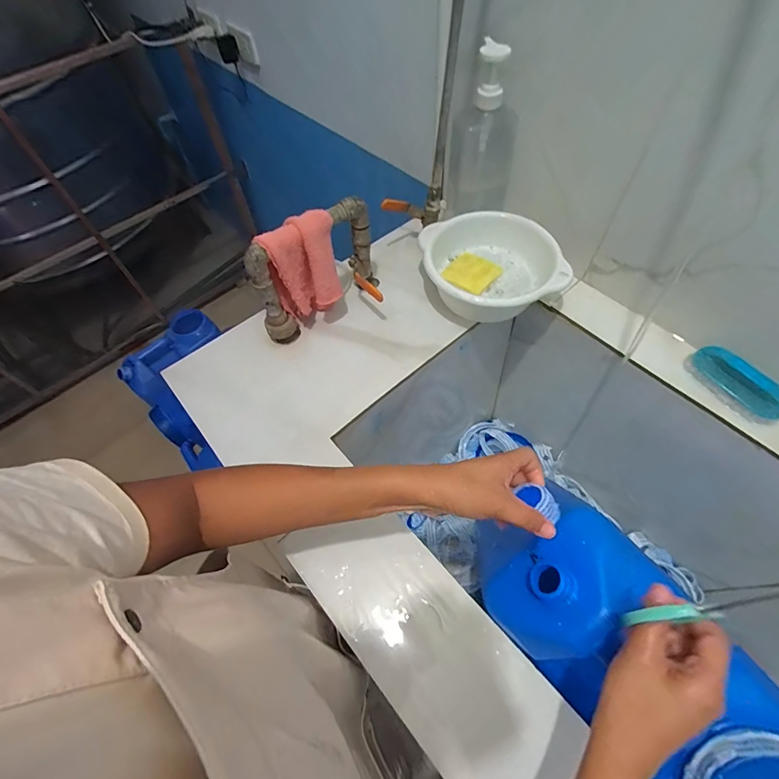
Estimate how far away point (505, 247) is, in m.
0.586
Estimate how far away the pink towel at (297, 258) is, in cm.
58.5
